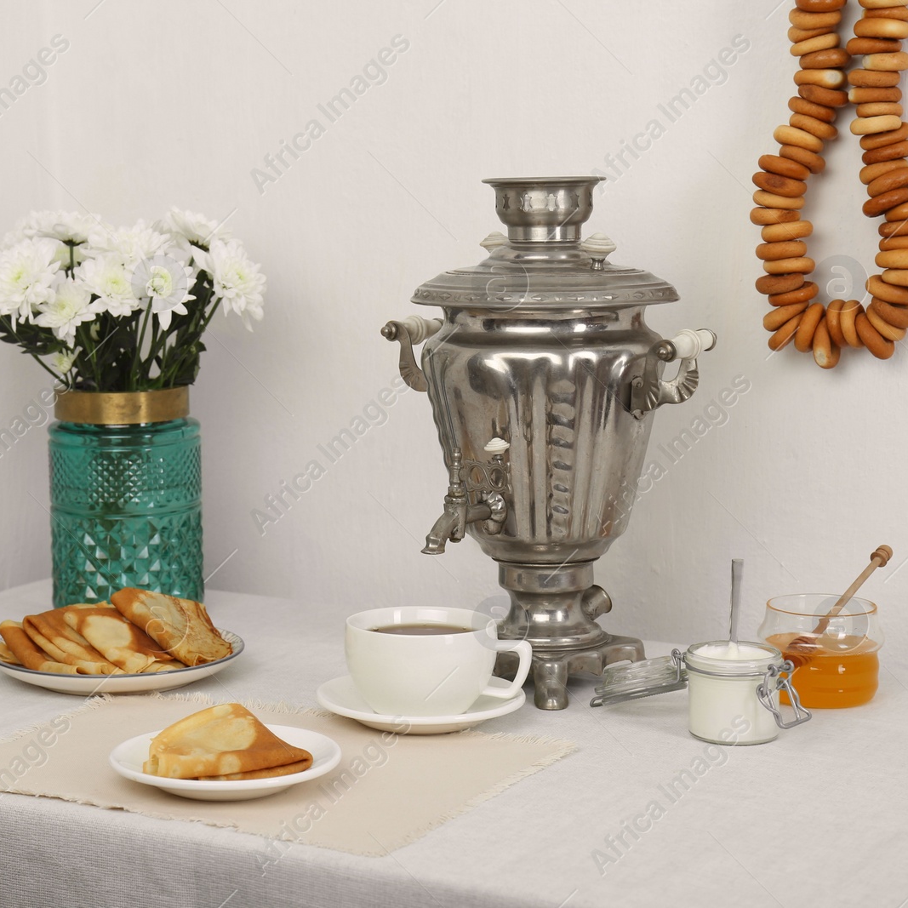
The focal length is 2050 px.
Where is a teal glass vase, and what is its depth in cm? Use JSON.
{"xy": [123, 497], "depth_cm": 186.9}
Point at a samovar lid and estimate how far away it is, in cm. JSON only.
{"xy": [545, 256], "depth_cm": 163.2}
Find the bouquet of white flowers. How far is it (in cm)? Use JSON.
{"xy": [112, 295], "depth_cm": 180.6}
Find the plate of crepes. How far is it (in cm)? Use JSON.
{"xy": [116, 646], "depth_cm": 168.2}
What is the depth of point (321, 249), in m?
2.030
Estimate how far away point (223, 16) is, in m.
2.059
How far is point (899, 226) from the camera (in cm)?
168.7
